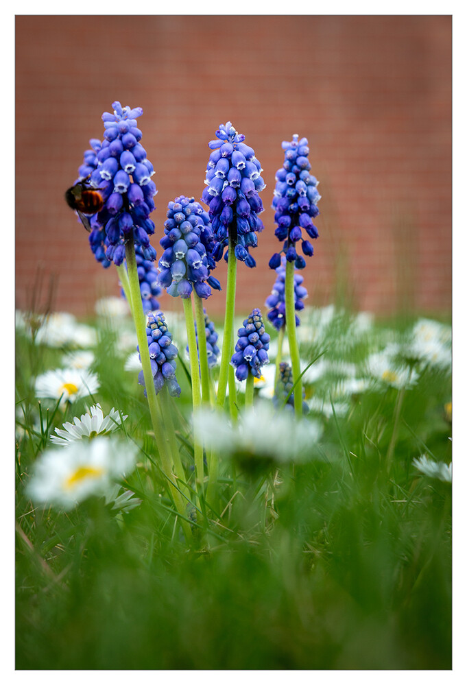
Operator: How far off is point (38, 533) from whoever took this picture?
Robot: 8.2 inches
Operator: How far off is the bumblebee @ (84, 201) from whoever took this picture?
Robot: 7.9 inches
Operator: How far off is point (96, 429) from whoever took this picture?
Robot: 8.5 inches
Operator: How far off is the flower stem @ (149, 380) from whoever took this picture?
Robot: 7.8 inches
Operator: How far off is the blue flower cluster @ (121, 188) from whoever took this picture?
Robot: 7.6 inches
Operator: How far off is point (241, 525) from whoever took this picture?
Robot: 7.8 inches
